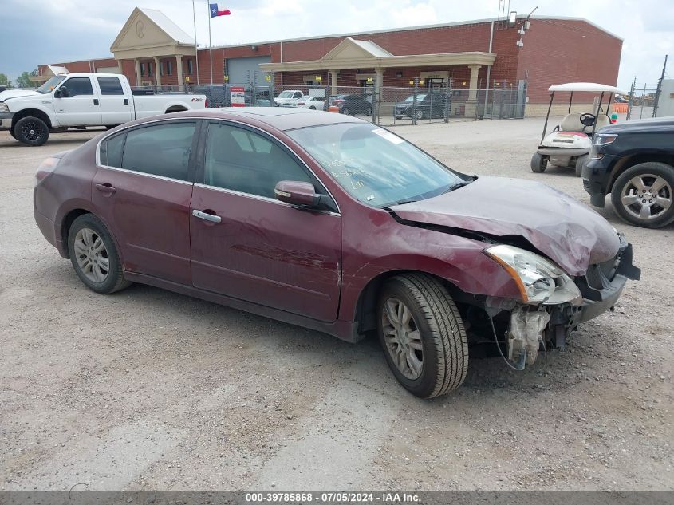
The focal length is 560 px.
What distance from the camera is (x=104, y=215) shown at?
4.58 m

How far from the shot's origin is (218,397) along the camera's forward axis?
11.0ft

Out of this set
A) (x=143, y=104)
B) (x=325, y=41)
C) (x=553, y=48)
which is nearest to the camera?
(x=143, y=104)

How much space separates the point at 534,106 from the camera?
1610 inches

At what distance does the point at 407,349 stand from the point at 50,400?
7.00ft

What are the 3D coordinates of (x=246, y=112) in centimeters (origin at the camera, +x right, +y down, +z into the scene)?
(-69, -106, 422)

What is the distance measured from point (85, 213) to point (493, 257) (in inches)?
140

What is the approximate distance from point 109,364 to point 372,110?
85.6 feet

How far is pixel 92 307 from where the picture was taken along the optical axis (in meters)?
4.67

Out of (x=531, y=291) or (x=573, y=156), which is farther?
(x=573, y=156)

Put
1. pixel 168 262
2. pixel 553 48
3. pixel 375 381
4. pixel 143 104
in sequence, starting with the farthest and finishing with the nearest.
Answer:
pixel 553 48 → pixel 143 104 → pixel 168 262 → pixel 375 381

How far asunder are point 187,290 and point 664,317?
3.74 metres

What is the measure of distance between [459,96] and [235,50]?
30108 millimetres

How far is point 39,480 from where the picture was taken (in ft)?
8.71

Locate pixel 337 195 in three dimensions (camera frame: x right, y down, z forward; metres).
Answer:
(0.00, -0.36, 3.48)

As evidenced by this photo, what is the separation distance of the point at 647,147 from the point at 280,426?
6.07 meters

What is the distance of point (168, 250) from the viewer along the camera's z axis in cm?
422

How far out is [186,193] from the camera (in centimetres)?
409

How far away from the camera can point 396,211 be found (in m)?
3.35

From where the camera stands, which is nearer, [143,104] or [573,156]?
[573,156]

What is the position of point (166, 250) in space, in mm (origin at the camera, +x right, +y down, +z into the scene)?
(-1296, -12, 4242)

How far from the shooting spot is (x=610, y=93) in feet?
39.3

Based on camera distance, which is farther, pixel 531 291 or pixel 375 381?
pixel 375 381
